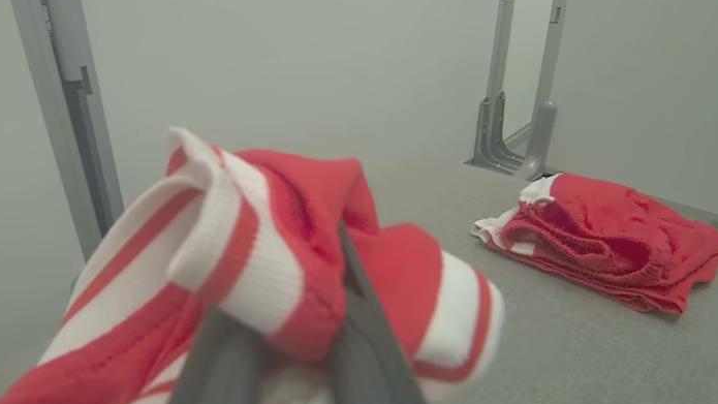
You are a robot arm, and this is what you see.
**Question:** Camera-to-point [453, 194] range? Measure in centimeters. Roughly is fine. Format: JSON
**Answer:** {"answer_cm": 61}

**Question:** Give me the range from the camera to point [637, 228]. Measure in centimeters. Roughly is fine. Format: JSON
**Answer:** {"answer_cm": 45}

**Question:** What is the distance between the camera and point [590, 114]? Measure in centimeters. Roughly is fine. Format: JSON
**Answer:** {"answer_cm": 114}

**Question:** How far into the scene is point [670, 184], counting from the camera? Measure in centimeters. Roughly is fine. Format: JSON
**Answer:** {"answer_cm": 108}

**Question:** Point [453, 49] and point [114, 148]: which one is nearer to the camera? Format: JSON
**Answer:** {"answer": "point [114, 148]"}

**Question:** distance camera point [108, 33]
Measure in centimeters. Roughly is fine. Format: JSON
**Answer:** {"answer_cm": 57}

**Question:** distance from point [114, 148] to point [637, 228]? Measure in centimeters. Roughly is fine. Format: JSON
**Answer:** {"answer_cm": 59}

